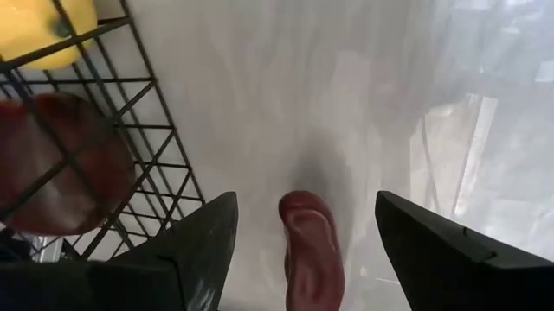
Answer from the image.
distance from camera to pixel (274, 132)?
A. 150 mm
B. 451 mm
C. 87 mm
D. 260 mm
A. 150 mm

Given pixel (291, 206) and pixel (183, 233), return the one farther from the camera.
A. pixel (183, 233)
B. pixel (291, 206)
B. pixel (291, 206)

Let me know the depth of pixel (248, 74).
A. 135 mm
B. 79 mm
A. 135 mm

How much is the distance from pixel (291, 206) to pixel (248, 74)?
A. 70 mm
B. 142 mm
A. 70 mm

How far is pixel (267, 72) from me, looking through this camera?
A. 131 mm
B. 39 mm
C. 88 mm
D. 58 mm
A. 131 mm

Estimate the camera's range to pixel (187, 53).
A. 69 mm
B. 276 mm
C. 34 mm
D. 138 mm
D. 138 mm

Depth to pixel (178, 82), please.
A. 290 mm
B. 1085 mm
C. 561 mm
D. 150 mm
D. 150 mm

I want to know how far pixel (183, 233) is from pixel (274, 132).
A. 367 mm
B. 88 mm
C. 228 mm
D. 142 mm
B. 88 mm

